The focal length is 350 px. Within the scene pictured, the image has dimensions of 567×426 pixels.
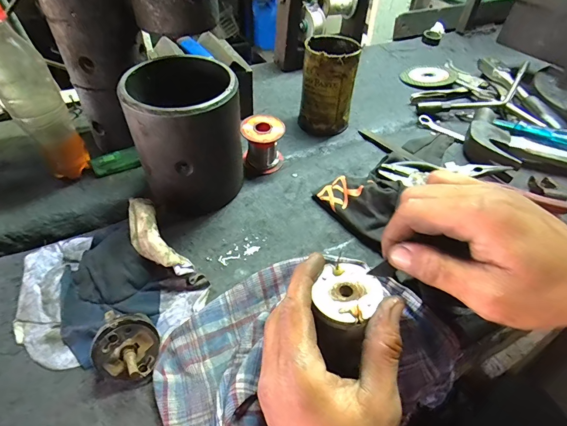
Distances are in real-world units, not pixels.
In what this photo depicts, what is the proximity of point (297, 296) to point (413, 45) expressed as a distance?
2.531 ft

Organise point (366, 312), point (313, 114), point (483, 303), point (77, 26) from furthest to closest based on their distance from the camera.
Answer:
1. point (313, 114)
2. point (77, 26)
3. point (366, 312)
4. point (483, 303)

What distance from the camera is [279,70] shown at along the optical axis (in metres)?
0.649

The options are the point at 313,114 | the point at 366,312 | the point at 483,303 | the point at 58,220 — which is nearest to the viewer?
the point at 483,303

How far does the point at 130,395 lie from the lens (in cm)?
26.8

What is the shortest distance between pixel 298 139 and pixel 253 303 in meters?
0.268

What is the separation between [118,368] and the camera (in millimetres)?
266

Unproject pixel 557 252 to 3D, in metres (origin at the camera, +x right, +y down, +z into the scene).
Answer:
(0.148, 0.021, 0.187)

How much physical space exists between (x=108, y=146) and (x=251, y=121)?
7.37 inches

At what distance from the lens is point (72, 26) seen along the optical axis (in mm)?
344

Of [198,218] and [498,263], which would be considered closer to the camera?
[498,263]

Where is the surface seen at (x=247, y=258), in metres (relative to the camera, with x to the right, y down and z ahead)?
(-0.038, 0.047, 0.364)

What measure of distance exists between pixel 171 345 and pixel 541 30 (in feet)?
2.456

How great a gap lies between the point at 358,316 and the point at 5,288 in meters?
0.326

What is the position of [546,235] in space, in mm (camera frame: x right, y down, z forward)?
(146, 13, 192)

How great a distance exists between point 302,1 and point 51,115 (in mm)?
444

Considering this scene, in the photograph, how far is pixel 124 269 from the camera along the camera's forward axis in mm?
324

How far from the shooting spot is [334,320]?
0.224 meters

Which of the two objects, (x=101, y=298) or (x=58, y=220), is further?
(x=58, y=220)

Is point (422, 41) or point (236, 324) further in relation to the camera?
point (422, 41)

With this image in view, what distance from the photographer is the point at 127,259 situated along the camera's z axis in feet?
1.072

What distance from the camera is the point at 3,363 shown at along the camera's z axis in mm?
284

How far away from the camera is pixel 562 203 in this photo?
0.373 meters
